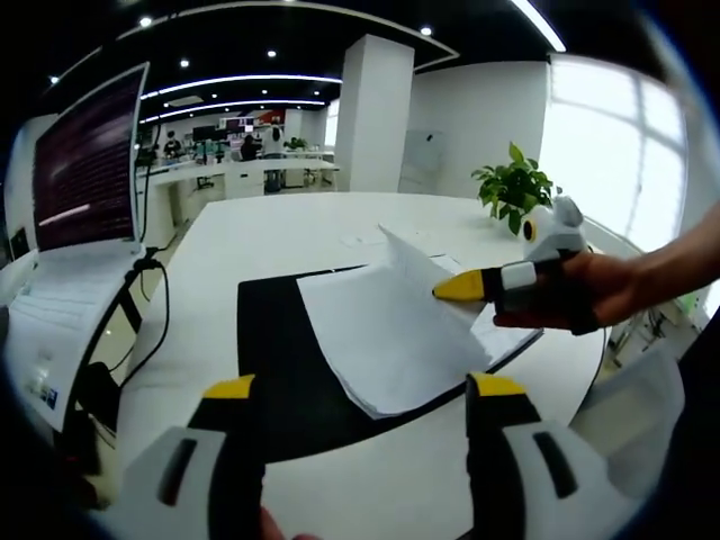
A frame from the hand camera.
| farther target (pixel <348, 263>, pixel <405, 128>) | Pixel <405, 128>. |
| camera range to pixel <236, 293> | 1.2 ft. |
| closer to viewer pixel <302, 416> vs pixel <376, 169> | Pixel <302, 416>. |
| camera range to pixel <398, 141> | 9.2 ft. |
